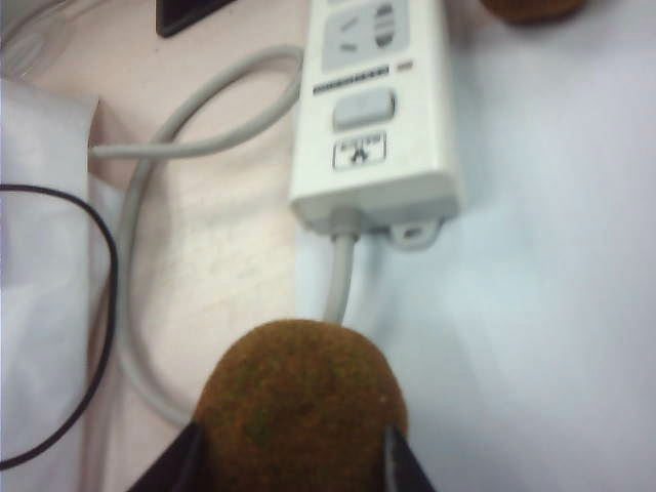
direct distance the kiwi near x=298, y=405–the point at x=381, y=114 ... 10.2 cm
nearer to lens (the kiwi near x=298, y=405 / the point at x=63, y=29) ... The kiwi near x=298, y=405
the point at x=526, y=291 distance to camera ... 14.6 cm
